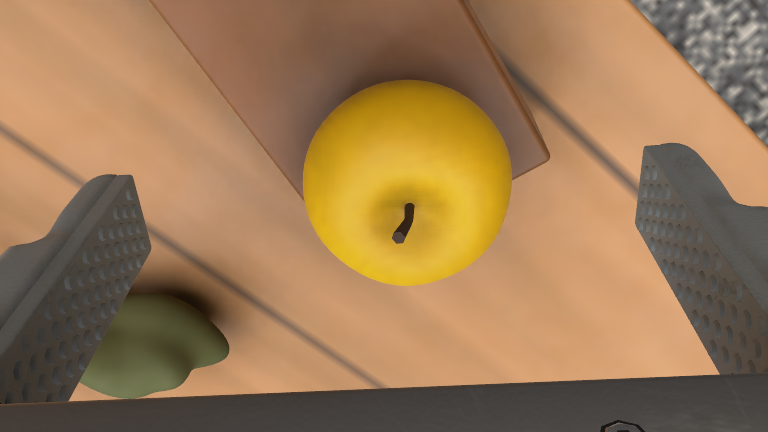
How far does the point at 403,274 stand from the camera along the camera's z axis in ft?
0.614

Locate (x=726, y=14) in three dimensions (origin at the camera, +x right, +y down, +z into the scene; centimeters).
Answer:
(50.9, -29.9, 108.4)

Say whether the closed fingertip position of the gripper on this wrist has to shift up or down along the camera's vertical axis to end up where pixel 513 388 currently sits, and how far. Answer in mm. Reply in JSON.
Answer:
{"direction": "down", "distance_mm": 22}

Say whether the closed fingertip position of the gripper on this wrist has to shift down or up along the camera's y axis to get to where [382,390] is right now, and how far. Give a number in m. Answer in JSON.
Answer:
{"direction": "down", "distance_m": 0.022}

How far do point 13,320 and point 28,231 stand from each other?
0.548ft

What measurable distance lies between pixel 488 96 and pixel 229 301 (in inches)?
5.33

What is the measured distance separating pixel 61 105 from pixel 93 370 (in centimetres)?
9.1

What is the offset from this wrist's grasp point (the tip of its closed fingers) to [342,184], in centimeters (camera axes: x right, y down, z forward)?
(-1.1, -0.4, 1.0)

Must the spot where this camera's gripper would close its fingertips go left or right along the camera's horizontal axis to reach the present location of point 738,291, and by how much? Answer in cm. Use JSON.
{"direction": "right", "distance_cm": 5.4}

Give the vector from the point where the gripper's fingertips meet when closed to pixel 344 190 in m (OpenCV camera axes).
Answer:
(-0.010, -0.002, 0.010)

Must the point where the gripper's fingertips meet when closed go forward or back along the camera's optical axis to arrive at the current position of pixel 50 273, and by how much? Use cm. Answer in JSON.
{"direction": "back", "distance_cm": 3.7}

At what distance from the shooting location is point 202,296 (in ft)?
0.918

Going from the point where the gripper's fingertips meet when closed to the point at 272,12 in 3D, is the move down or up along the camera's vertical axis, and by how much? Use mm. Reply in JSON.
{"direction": "up", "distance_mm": 50}

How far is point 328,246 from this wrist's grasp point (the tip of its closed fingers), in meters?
0.032

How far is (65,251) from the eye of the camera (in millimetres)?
133

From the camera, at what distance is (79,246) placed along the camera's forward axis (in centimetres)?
13.5

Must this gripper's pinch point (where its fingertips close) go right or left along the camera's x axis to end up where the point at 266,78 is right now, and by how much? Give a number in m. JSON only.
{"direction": "left", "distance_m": 0.033}

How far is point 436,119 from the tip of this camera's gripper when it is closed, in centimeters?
2.3

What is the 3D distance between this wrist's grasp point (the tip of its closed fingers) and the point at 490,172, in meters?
0.028

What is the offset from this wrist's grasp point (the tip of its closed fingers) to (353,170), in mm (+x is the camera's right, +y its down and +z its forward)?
(-8, -7, 7)
